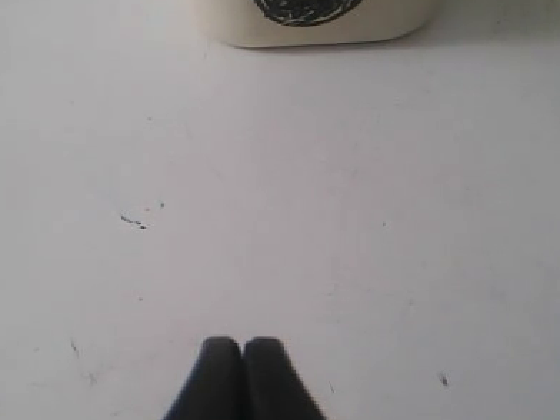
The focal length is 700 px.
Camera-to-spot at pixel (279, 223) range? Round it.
Looks like 32 centimeters.
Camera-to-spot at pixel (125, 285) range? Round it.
Looks like 29 centimeters.
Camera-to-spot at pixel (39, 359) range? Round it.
Looks like 26 centimeters.
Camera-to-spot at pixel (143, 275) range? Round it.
Looks like 30 centimeters.
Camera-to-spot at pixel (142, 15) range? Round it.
Looks like 46 centimeters.
